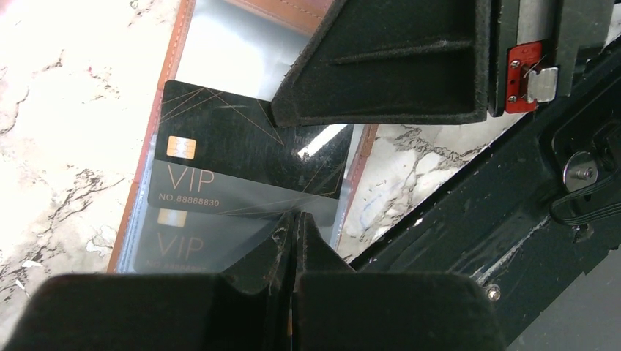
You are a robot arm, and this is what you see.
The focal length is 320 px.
Prompt: How far back from the lens is pixel (176, 95)? Give it in cm.
Response: approximately 14.0cm

Prompt: Range to pixel (283, 139)? Give it in cm.
Response: approximately 15.5cm

Prompt: what depth is the dark credit card near (242, 161) at
Give it in cm.
Response: approximately 15.2cm

Prompt: depth check: pixel (507, 231) beyond pixel (573, 42)?
Response: yes

Prompt: How far into the scene is pixel (537, 121), counting from the camera? Give it in cm.
Response: approximately 20.0cm

Prompt: How far off is pixel (448, 140) from whoever took this picture? Give it in cm.
Response: approximately 18.4cm

